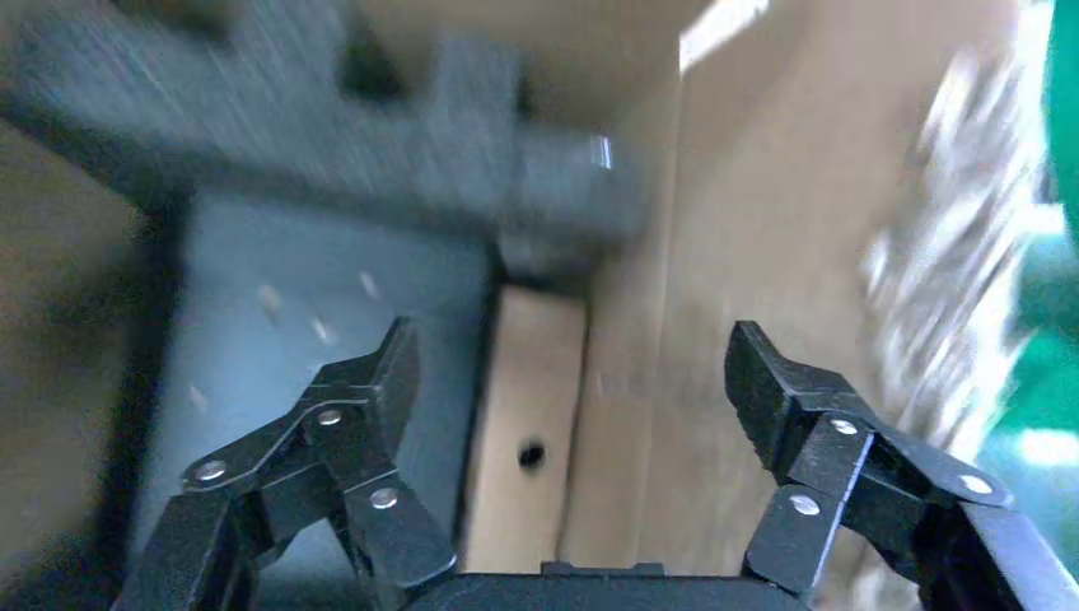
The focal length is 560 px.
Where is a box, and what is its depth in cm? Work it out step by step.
Location: (573, 368)
Edges: (477, 426), (569, 439)
Apparent size = √((569 − 477)² + (439 − 426)²) = 93 px
Real size ≈ 5.7 cm
Distance = focal length × real size ÷ apparent size = 560 × 5.7 ÷ 93 = 34.3 cm
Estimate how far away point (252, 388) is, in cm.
30.7
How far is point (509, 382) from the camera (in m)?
0.333
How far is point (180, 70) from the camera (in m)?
0.231
